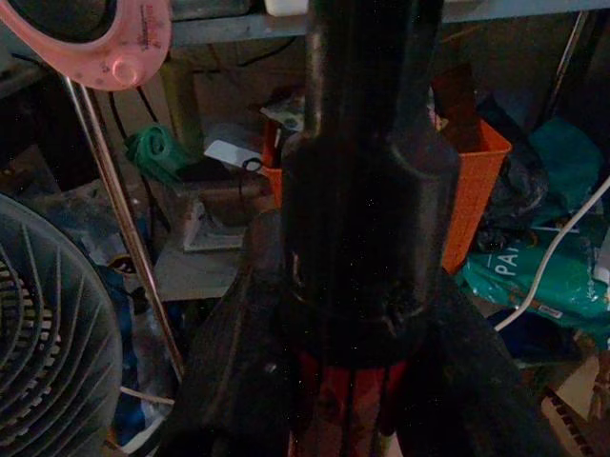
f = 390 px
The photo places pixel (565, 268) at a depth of 0.520 meters.
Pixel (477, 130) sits 0.491 meters from the camera.
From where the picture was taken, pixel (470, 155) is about 0.419 meters away.
